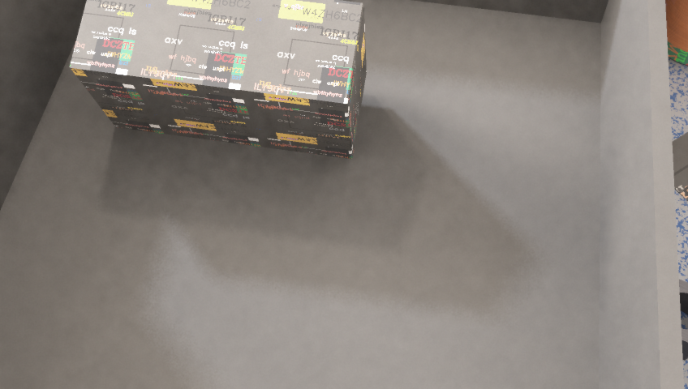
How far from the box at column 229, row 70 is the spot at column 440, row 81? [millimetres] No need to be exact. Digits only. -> 184
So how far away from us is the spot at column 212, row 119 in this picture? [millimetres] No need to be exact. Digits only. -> 593
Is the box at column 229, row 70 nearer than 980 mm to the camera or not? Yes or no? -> Yes
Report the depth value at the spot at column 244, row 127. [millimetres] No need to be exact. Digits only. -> 599
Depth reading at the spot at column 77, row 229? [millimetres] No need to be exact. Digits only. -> 592
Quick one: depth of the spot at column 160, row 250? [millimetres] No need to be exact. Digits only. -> 584
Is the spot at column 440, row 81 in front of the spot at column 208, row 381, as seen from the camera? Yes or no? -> No
